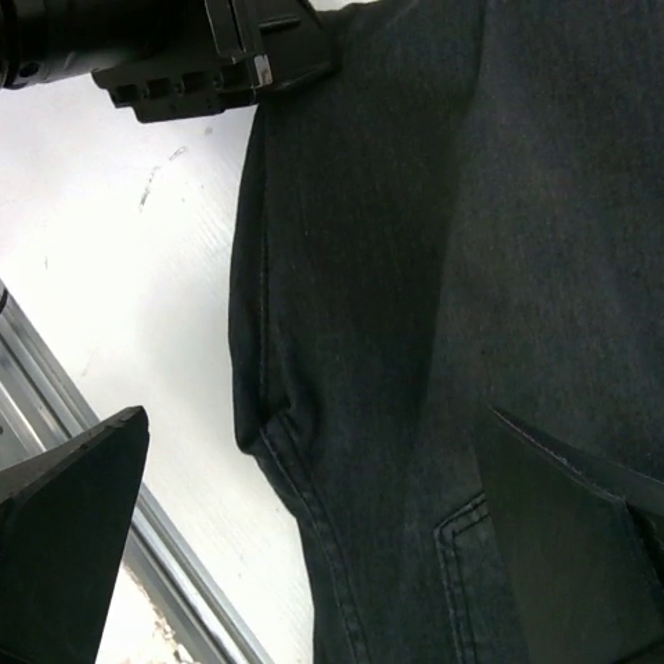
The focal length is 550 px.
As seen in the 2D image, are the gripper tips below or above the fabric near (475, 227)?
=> The gripper tips appear below the fabric near (475, 227) in the 2D image.
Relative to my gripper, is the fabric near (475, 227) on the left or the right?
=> Right, I think.
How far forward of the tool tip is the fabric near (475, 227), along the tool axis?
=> 10.4 cm more.
